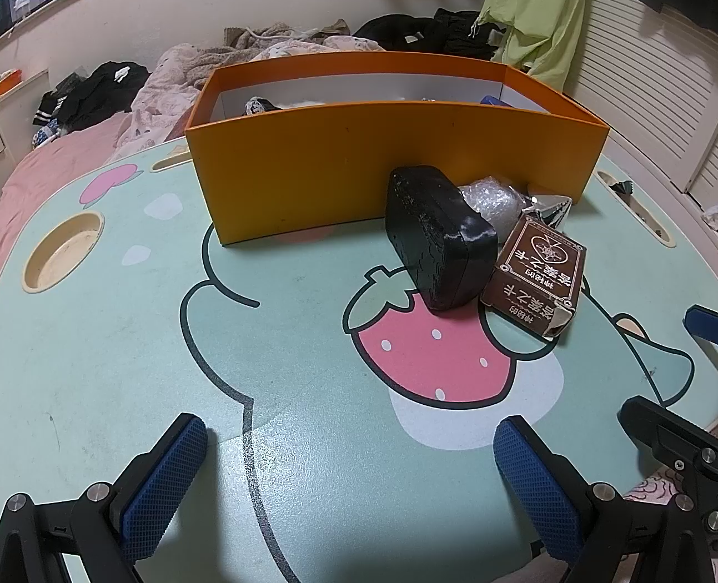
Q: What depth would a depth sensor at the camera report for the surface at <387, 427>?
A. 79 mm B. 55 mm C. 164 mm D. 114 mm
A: D
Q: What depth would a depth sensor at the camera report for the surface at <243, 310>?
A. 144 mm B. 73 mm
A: A
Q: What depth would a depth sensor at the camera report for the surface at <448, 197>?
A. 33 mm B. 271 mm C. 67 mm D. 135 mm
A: D
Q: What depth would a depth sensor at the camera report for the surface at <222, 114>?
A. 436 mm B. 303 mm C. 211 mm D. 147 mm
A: C
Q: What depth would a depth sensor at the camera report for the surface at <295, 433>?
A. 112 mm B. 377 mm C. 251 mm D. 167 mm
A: A
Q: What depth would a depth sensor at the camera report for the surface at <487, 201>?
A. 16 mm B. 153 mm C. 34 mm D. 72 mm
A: B
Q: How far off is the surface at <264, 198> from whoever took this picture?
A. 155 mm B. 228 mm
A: A
